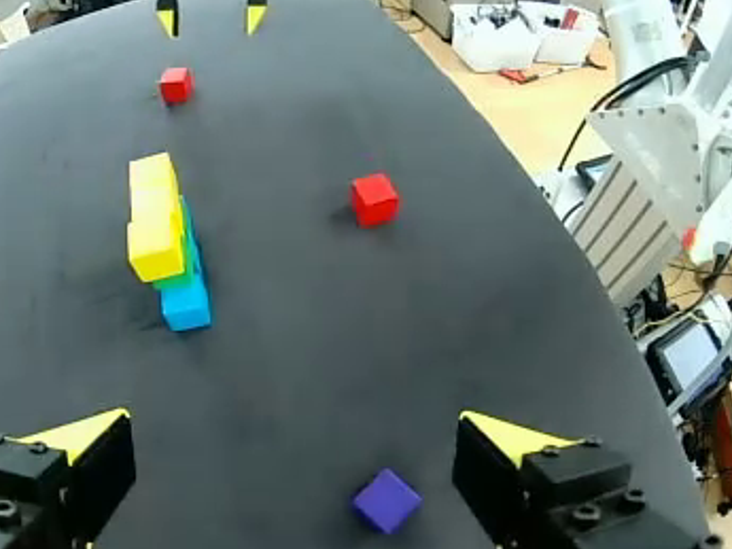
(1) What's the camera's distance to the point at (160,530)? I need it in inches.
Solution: It's roughly 9.5in from the lens.
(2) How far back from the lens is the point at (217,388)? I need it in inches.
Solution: Its depth is about 11.8in.
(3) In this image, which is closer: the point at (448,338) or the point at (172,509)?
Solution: The closer one is the point at (172,509).
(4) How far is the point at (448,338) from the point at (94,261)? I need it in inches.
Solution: I get 12.2in.
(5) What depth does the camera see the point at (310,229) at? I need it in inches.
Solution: The depth is 15.0in.
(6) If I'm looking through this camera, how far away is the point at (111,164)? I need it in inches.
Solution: 15.9in, roughly.
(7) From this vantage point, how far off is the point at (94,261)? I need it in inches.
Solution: Approximately 13.5in.
